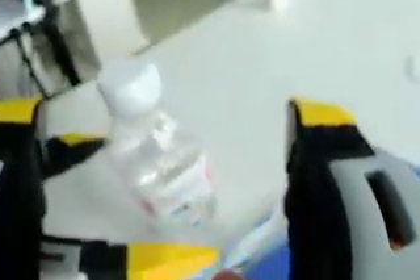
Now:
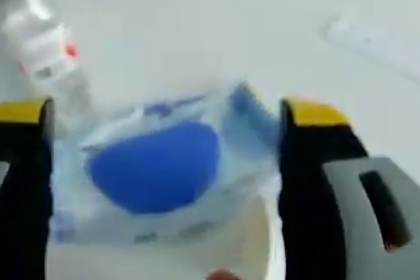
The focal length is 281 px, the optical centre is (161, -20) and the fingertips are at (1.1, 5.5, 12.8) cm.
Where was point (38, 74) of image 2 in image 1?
[175, 211]
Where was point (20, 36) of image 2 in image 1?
[145, 173]
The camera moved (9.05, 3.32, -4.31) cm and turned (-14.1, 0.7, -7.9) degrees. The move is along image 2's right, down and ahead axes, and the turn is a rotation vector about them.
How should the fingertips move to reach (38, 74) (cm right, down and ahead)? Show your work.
Same point in image 1: (175, 211)
Lens distortion: too large to triangulate
Estimated depth: about 20.9 cm
Right of the camera: about -10.3 cm
Down from the camera: about 7.9 cm
From the fingertips = (right, down, depth) - fingertips = (-10.3, 7.9, 20.9) - (1.1, 5.5, 12.8) = (-11.4, 2.4, 8.1) cm
Would the fingertips close on that exact spot? no
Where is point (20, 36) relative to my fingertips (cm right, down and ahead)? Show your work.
Same point in image 1: (145, 173)
Lens distortion: too large to triangulate
Estimated depth: about 19.2 cm
Right of the camera: about -10.8 cm
Down from the camera: about 4.3 cm
From the fingertips = (right, down, depth) - fingertips = (-10.8, 4.3, 19.2) - (1.1, 5.5, 12.8) = (-11.9, -1.2, 6.4) cm
Would the fingertips close on that exact spot? no
